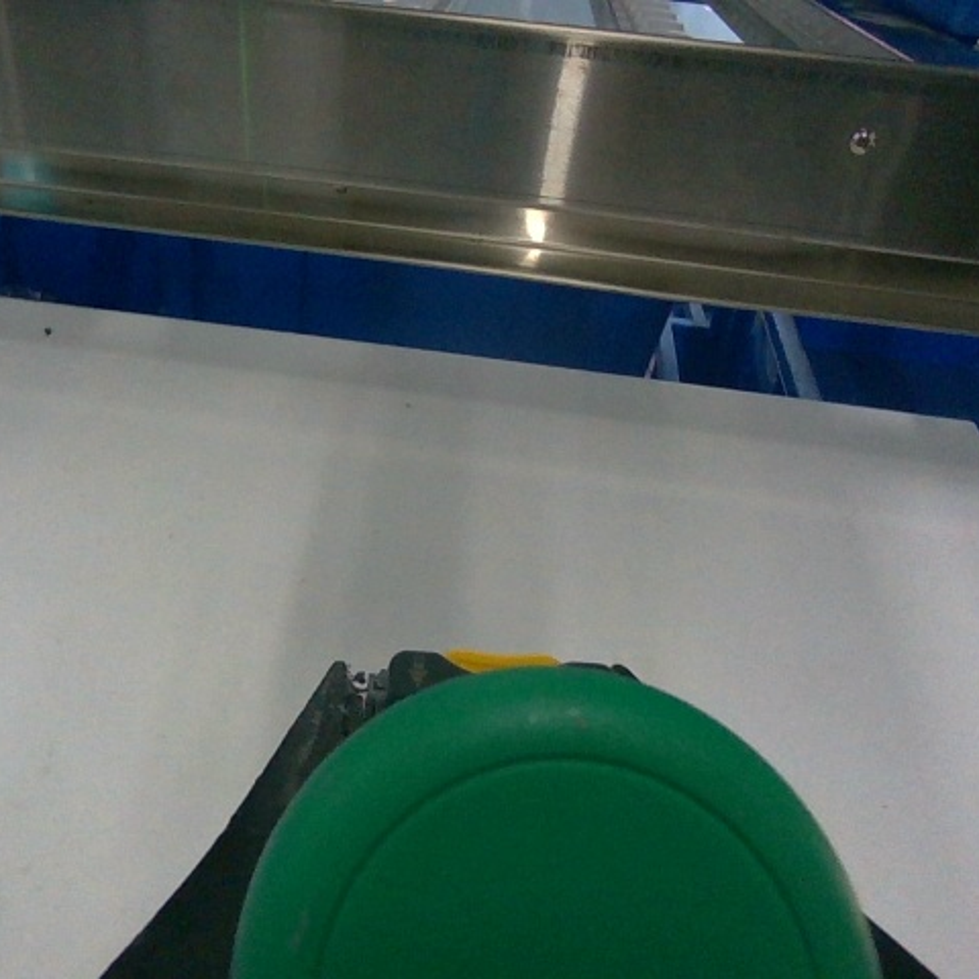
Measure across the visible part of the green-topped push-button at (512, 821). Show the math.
Physical size ≈ 4.6 cm
Edge pixels: (278, 821), (816, 821)
Size in pixels = 816 − 278 = 538 px
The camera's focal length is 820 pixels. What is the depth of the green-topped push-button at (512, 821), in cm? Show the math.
Distance from the camera = focal length × physical size / size in pixels = 820 × 4.6 / 538 = 7.0 cm
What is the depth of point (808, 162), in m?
0.317
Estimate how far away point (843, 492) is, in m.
0.404
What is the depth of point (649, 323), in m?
0.718
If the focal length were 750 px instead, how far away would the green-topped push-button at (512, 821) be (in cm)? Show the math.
Distance from the camera = focal length × physical size / size in pixels = 750 × 4.6 / 538 = 6.4 cm
